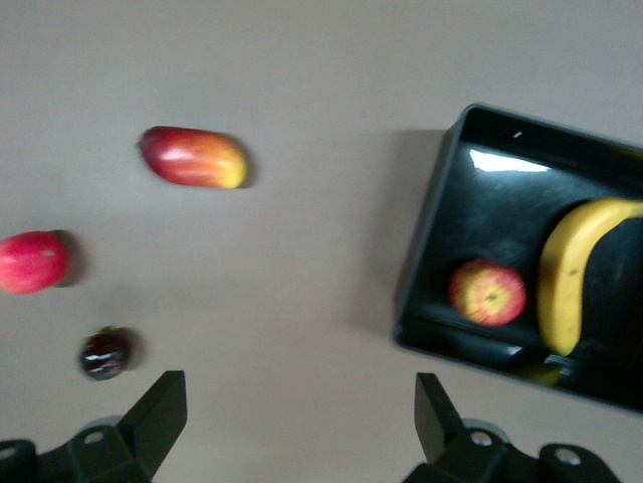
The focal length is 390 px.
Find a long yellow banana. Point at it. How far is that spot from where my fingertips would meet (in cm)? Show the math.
Where the fingertips would meet: pixel (300, 393), depth ~ 16.4 cm
Long yellow banana: pixel (573, 240), depth ~ 41.5 cm
Forward = object depth - fingertip depth = 41.5 - 16.4 = 25.1 cm
Right of the fingertips ~ 27.7 cm
Down from the fingertips ~ -6.7 cm
Total distance = sqrt(forward**2 + right**2 + down**2) = sqrt(25.1**2 + 27.7**2 + (-6.7)**2) = 38.0 cm
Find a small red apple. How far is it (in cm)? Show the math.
Location: (487, 292)
Opposite edges: (478, 322), (497, 264)
Size in the image = sqrt((497 - 478)**2 + (322 - 264)**2) = 61 px
Real size ~ 6.5 cm
Distance from the camera = focal length * real size / size in the image = 390 * 6.5 / 61 = 41.6 cm
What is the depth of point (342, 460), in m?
0.534
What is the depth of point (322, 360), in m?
0.509
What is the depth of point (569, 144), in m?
0.378
